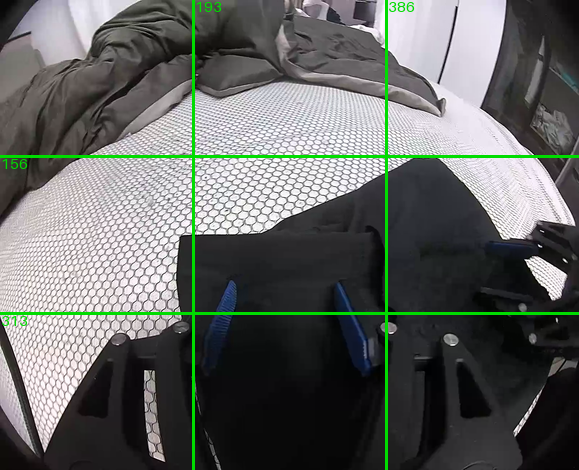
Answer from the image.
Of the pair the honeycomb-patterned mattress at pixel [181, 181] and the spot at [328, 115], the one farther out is the spot at [328, 115].
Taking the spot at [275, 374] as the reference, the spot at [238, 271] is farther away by 0.039 meters.
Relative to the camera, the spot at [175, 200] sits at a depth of 0.202 meters.
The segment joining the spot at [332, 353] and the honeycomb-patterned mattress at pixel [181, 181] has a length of 0.214 meters.
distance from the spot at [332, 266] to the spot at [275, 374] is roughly 0.074 meters
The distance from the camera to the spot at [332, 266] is 0.140 meters.
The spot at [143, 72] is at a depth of 0.313 meters.
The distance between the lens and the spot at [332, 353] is 0.105 meters.
